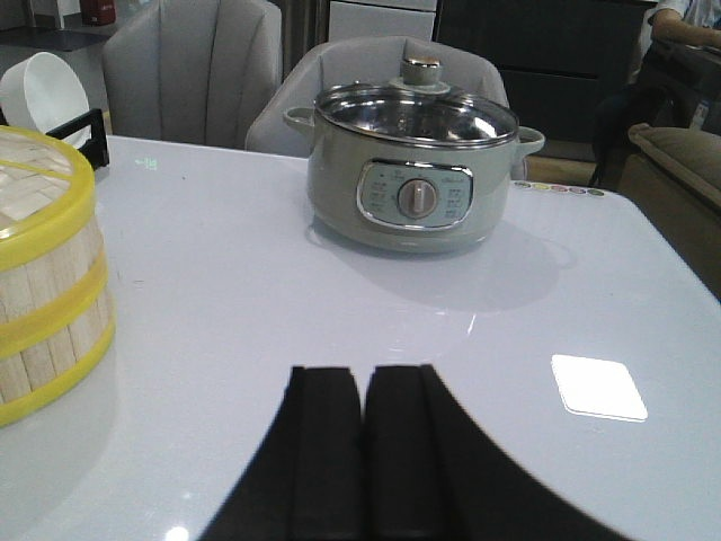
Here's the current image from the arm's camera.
Operator: What's the range from the camera to the spot at x=631, y=185?
Options: 523.3in | 62.1in | 126.4in | 257.2in
Robot: 62.1in
Operator: Need depth of the spot at x=603, y=397 from the camera.
Options: 18.0in | 10.9in
Robot: 18.0in
Operator: The spot at x=688, y=400 vs the spot at x=34, y=406: how much deeper into the scene is the first?
Options: 5.7in | 1.5in | 0.8in | 2.9in
Robot: 2.9in
Operator: Estimate the distance between the camera and the spot at x=170, y=313.
Options: 19.8in | 12.7in
Robot: 19.8in
Operator: So how far away from us is the spot at x=555, y=304 in this picture?
Options: 7.4in | 12.9in | 22.6in
Robot: 22.6in
Operator: How far into the scene is the spot at x=114, y=167, counting from the camera?
Options: 179.6in | 99.5in | 55.1in | 30.5in
Robot: 30.5in
